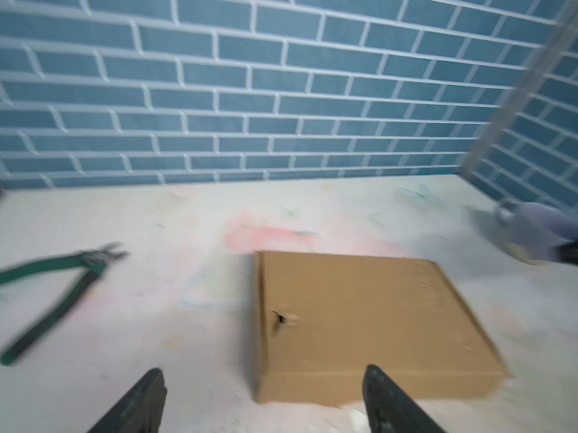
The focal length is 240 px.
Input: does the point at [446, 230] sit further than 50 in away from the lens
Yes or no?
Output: no
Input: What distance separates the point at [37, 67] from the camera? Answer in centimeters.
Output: approx. 36.0 cm
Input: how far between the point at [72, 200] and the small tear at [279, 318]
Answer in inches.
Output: approx. 17.5 in
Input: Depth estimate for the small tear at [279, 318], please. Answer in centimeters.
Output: approx. 27.0 cm
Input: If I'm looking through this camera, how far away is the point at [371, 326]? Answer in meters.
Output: approx. 0.289 m
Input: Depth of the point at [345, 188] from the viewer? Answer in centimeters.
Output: approx. 62.0 cm
